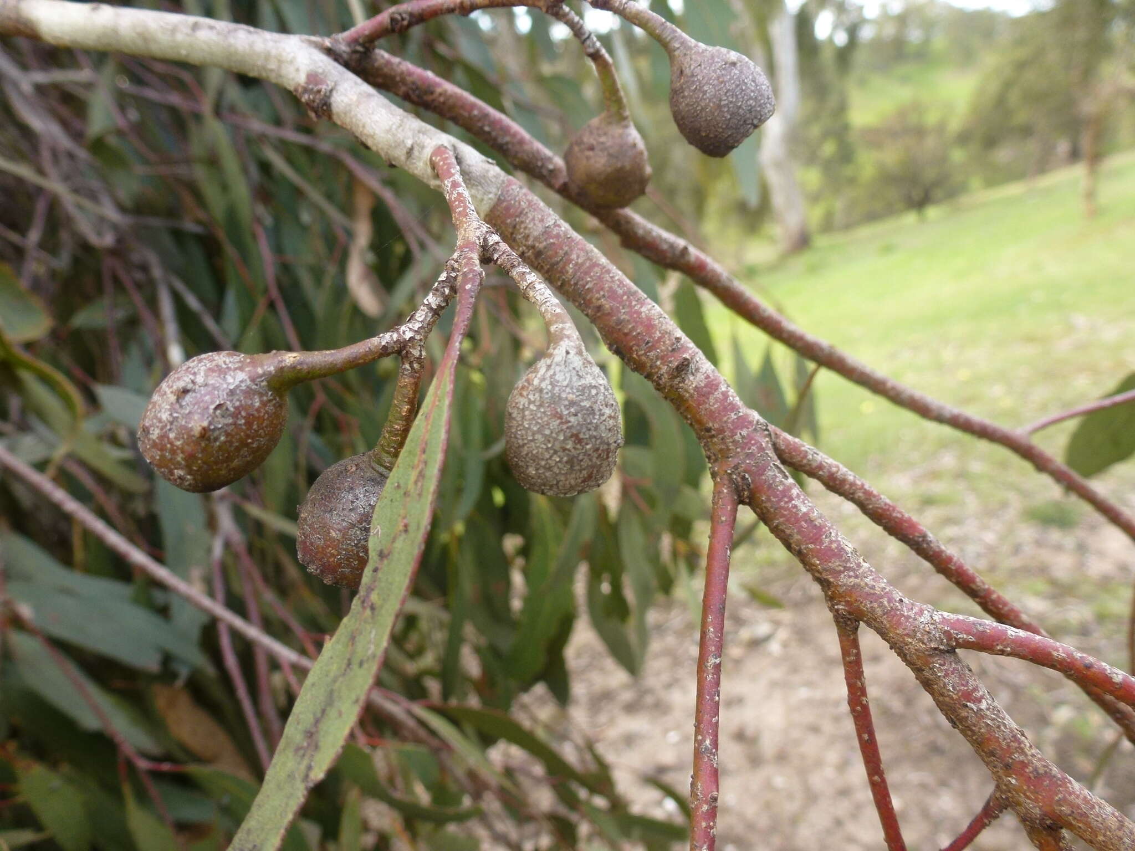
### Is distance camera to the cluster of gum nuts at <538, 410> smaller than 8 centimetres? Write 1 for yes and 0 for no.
0

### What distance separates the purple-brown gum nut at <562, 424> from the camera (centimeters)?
12.3

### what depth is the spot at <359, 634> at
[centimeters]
12.0

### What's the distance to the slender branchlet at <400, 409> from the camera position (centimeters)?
12.6

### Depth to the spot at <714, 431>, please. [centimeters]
13.1

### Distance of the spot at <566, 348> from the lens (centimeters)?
12.2

